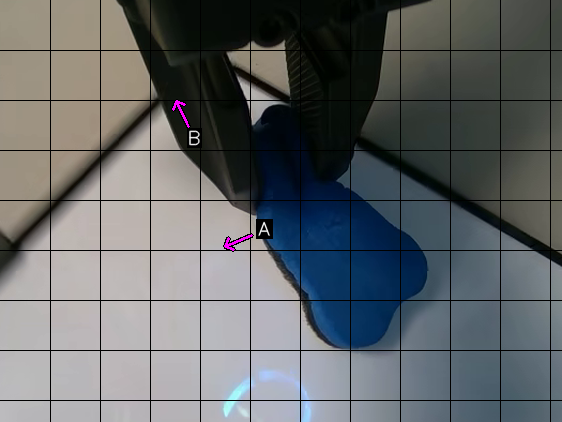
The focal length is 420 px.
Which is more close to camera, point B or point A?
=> Point B
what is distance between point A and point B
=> 74 millimeters
